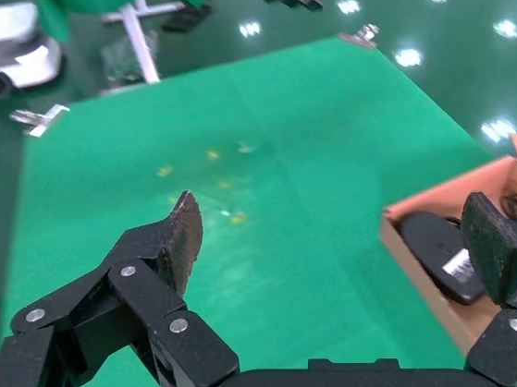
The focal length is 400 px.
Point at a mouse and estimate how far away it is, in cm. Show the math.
Pixel: (441, 248)
Endpoints: (417, 212), (477, 297)
Size in the image = sqrt((477 - 417)^2 + (297 - 212)^2) = 104 px
True size: about 9.9 cm
Depth = focal length * true size / size in the image = 400 * 9.9 / 104 = 38.1 cm
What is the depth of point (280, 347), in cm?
36.6
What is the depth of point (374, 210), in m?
0.48
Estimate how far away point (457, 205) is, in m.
0.46
